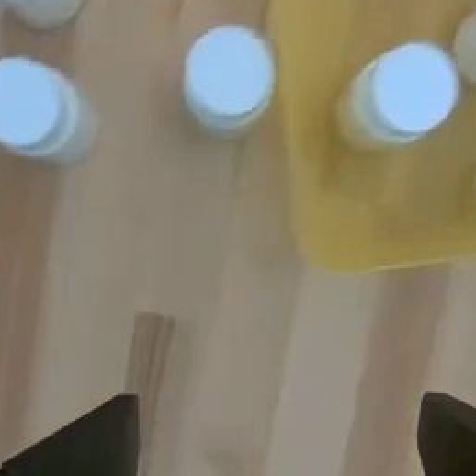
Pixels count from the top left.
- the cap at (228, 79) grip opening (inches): 1.5
